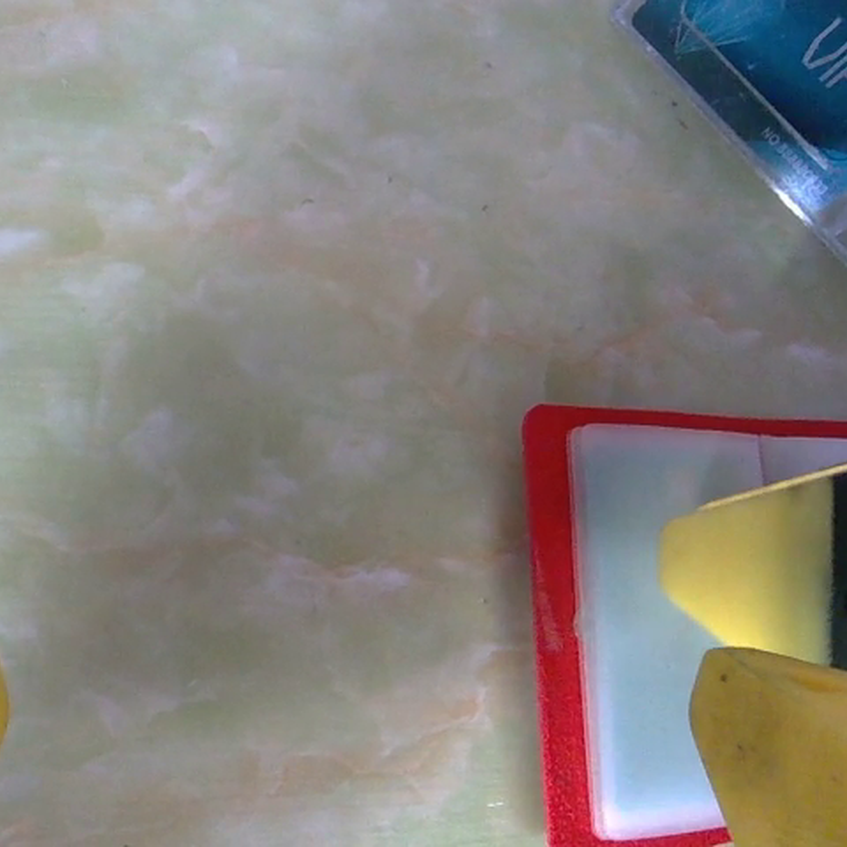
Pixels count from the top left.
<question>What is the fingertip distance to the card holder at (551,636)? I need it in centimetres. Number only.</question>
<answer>8.7</answer>
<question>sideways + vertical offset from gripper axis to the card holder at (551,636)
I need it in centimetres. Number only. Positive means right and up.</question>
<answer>4.8, -5.2</answer>
